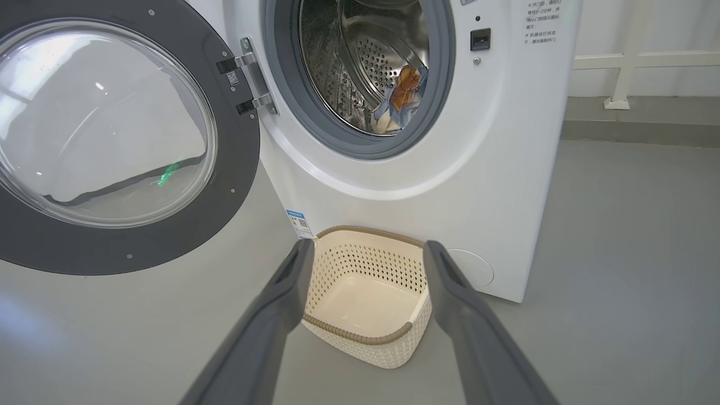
I want to know how far the spot at 351,184 is from the spot at 291,117. I need it in cm. Just the number. 17.3
Estimate the camera's range to the spot at 113,249. I need it in cm. Just the number. 41.8
Could you estimate how far the spot at 351,184 is from the camera? I need it in cm. Just the number. 55.0
For the log: distance between the spot at 218,262 and the spot at 223,50? I need it in cm. Just the number. 59.3
